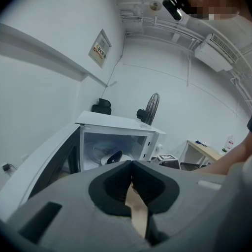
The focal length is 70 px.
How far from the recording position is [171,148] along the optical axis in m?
1.71

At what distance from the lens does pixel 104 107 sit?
148.4 cm

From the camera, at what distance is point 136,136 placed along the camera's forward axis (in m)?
0.45

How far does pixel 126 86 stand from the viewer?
1598 mm

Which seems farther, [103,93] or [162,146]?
[103,93]

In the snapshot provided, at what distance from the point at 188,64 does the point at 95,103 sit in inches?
97.40

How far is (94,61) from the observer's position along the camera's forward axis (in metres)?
0.88

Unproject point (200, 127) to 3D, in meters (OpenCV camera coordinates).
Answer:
(1.970, 0.040, 1.466)

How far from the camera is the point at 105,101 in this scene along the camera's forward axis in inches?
59.25

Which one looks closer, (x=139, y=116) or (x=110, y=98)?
(x=139, y=116)

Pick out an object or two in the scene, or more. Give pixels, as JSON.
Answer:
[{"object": "eggplant", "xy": [116, 156]}]

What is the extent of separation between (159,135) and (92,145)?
414 millimetres

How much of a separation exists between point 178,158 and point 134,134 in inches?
86.60

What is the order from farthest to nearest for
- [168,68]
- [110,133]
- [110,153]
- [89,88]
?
1. [168,68]
2. [89,88]
3. [110,153]
4. [110,133]

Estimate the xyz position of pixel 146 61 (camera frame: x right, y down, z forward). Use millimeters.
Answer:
(454, -1548, 1400)

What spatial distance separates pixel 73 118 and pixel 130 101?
1.20m

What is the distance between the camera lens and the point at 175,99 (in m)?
1.47

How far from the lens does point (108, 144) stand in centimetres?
51.9
